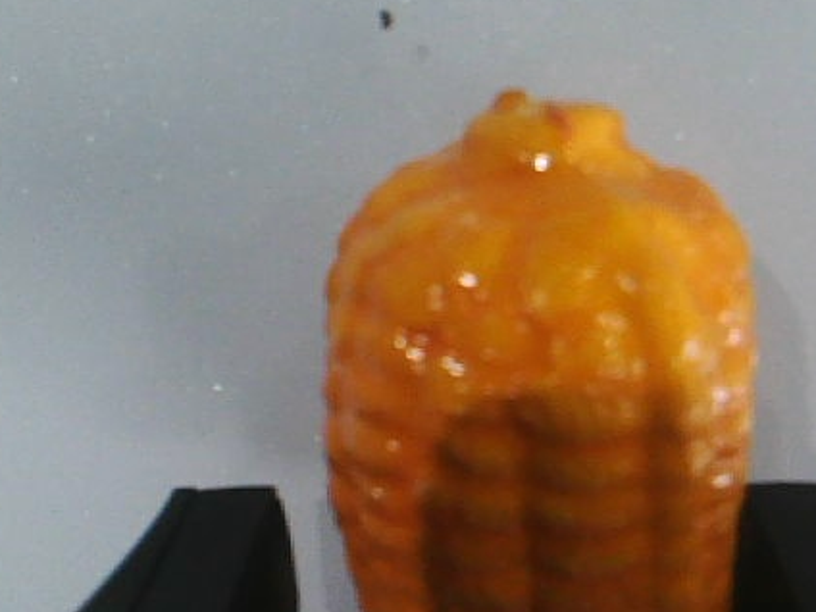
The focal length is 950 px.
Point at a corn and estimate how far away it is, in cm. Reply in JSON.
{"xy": [543, 330], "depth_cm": 8.3}
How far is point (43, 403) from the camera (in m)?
0.140
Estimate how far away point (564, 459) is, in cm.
8.5
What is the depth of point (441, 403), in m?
0.085
